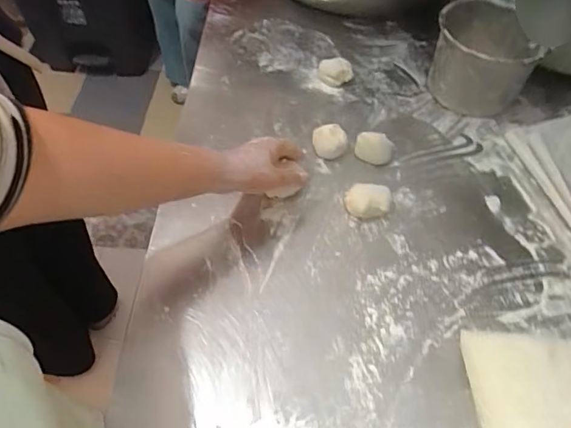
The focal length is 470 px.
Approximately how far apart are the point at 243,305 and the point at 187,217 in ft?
0.46

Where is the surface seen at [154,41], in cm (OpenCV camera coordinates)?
(-47.1, -61.8, 167.9)

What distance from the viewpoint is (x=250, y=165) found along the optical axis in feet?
1.60

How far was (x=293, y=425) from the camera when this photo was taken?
0.44m

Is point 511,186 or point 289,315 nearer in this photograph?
point 289,315

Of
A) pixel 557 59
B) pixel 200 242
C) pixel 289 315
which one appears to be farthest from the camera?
pixel 557 59

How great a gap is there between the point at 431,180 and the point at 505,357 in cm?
25.7

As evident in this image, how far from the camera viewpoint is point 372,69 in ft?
2.46

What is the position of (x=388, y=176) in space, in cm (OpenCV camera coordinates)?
(13.7, -5.1, 62.5)

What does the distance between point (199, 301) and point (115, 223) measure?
1.04 m

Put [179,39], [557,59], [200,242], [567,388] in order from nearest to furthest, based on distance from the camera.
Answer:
[567,388], [200,242], [557,59], [179,39]

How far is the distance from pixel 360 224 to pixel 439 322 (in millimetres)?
147

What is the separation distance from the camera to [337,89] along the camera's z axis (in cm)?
72.3

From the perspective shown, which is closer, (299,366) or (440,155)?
(299,366)

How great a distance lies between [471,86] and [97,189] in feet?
1.75

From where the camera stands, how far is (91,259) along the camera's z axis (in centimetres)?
117.6

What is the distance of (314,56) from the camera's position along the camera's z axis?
0.77 meters

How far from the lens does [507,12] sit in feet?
2.28

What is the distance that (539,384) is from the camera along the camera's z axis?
41.8 cm

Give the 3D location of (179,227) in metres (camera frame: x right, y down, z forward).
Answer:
(-0.128, 0.017, 0.567)

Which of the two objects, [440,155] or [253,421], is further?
[440,155]

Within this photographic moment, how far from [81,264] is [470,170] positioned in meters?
0.95

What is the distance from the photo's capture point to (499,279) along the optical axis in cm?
54.3
